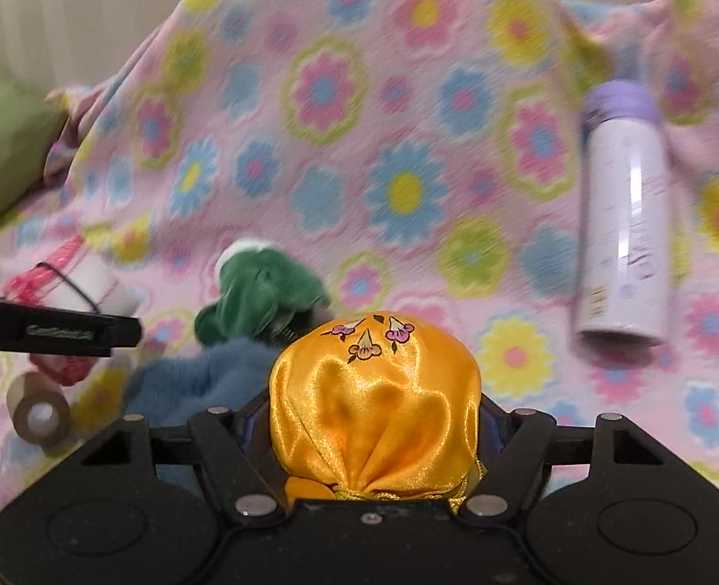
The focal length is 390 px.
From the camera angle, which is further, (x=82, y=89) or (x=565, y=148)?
(x=82, y=89)

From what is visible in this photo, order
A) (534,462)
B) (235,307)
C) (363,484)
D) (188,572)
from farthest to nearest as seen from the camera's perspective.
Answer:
1. (235,307)
2. (363,484)
3. (534,462)
4. (188,572)

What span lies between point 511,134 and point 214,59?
0.825 ft

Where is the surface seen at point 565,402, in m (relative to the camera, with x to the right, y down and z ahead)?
(0.120, 0.064, 0.202)

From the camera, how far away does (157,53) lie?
27.9 centimetres

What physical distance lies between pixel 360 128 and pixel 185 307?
197 millimetres

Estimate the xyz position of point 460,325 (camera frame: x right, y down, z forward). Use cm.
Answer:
(6.8, 2.2, 25.9)

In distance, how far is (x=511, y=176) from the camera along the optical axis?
0.25m

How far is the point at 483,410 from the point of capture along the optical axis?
0.11m

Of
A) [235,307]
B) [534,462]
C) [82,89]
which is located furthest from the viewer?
[82,89]

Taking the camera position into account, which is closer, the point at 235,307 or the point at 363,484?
the point at 363,484

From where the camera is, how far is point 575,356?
0.737 ft

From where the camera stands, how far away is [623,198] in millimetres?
205

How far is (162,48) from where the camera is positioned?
276 millimetres

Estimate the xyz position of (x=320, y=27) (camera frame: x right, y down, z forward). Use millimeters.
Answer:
(-32, -203, 253)

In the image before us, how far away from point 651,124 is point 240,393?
0.31 m

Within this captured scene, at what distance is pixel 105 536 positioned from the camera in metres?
0.04

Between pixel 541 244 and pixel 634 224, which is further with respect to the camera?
pixel 541 244

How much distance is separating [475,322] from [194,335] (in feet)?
0.63

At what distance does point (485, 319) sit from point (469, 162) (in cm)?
10.9

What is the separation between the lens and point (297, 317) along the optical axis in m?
0.26

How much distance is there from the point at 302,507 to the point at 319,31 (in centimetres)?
30.8

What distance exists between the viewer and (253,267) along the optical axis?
0.25 meters
